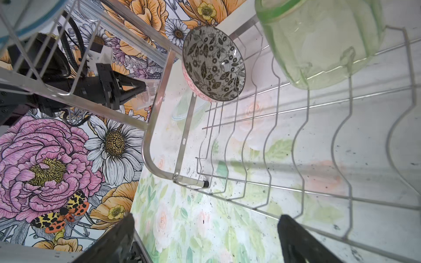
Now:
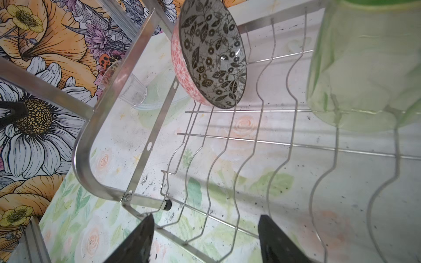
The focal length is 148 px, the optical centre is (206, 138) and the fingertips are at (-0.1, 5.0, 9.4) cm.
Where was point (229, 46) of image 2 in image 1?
[226, 52]
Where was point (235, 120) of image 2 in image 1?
[238, 107]
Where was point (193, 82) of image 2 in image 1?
[199, 89]
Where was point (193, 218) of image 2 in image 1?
[225, 189]
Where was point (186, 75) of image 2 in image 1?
[194, 86]
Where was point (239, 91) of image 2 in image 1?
[240, 84]
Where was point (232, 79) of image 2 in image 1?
[234, 76]
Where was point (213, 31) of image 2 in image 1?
[212, 46]
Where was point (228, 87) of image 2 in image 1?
[233, 83]
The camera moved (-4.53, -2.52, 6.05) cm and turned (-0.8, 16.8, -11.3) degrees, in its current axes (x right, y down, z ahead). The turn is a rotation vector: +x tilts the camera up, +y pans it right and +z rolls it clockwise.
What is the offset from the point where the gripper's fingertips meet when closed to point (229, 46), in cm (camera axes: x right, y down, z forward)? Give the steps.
Match in image 1: (226, 52)
Lens distortion: small
Corrected for the turn = (226, 52) rotated by (0.8, -16.8, 11.3) degrees = (199, 52)
Parallax in x = 199 - 229 = -30 px
Pixels from centre = 199 - 206 = -7 px
Depth = (focal length × move right - pixels from centre × move ahead) / parallax = (148 × (-4.53) - (-7) × 6.05) / (-30) = (-670.44 - (-42.35)) / (-30) = -628.09 / (-30) = 20.9 cm
Right of the camera ≈ 3.2 cm
Down from the camera ≈ -12.3 cm
Offset = (right, down, depth) - fingertips = (3.2, -12.3, 20.9) - (-0.1, 5.0, 9.4) = (3.3, -17.3, 11.5) cm
Between the fingers? no
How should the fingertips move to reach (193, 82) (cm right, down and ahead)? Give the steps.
Match in image 1: (199, 89)
Lens distortion: small
Corrected for the turn = (199, 89) rotated by (0.8, -16.8, 11.3) degrees = (165, 79)
Parallax in x = 165 - 193 = -28 px
Pixels from centre = 165 - 206 = -41 px
Depth = (focal length × move right - pixels from centre × move ahead) / parallax = (148 × (-4.53) - (-41) × 6.05) / (-28) = (-670.44 - (-248.05)) / (-28) = -422.39 / (-28) = 15.1 cm
Right of the camera ≈ -1.3 cm
Down from the camera ≈ -5.4 cm
Offset = (right, down, depth) - fingertips = (-1.3, -5.4, 15.1) - (-0.1, 5.0, 9.4) = (-1.2, -10.4, 5.7) cm
Between the fingers? no
